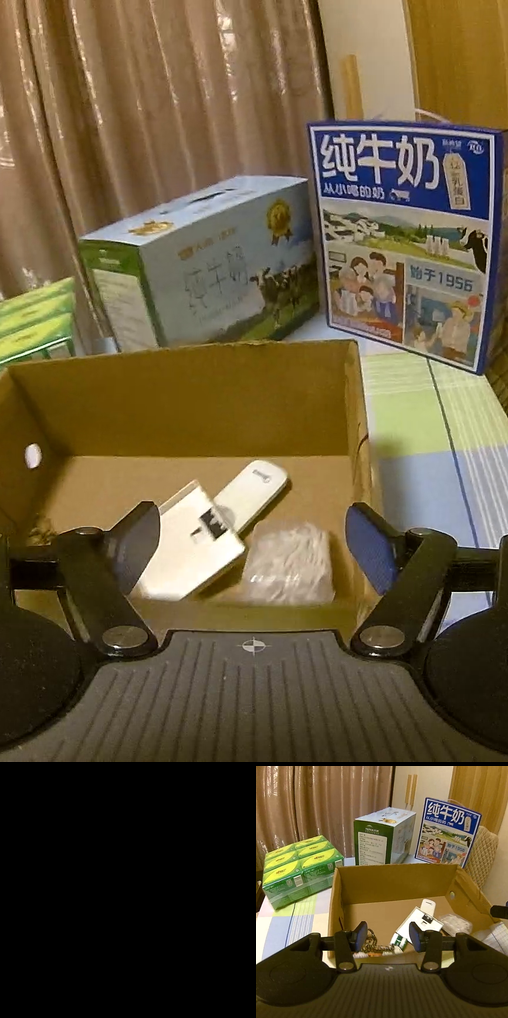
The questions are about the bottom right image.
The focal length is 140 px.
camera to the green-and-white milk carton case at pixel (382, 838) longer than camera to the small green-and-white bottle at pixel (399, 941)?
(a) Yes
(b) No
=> (a) Yes
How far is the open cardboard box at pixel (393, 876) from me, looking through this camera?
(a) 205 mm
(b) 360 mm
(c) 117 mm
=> (b) 360 mm
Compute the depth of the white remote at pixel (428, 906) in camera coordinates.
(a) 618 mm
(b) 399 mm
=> (b) 399 mm
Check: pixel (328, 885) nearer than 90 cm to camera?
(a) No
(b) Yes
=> (b) Yes
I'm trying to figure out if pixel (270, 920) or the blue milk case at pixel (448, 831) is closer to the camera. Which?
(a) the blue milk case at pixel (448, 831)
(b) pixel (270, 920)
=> (b) pixel (270, 920)
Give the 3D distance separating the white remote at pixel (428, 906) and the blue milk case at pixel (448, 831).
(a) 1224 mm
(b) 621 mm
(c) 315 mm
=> (c) 315 mm
